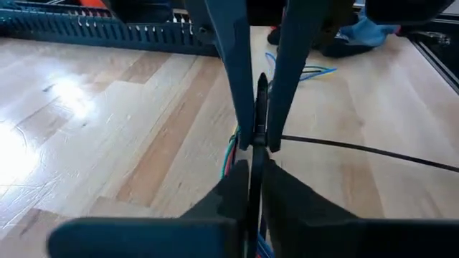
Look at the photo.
- How distant is the thin black strip located at [431, 164] from the gripper fingertips? No need to be exact. Reply in plain English.
- The thin black strip located at [431, 164] is 0.21 m away.
